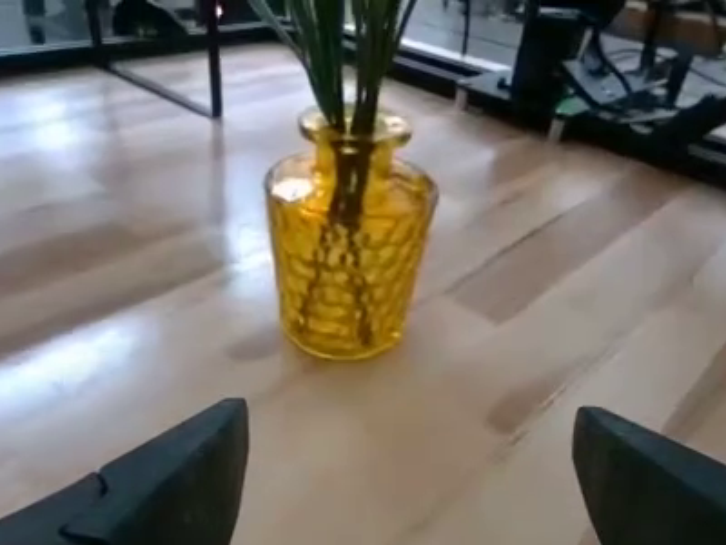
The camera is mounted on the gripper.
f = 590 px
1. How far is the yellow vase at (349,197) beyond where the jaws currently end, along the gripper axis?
Something like 14.0cm.
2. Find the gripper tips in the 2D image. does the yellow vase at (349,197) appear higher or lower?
The yellow vase at (349,197) is higher in the 2D image.
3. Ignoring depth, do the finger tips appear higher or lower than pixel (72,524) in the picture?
The finger tips are higher in the picture.
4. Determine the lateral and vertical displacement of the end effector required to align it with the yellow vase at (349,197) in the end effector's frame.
Move 1.8cm to the left and 2.6cm up.
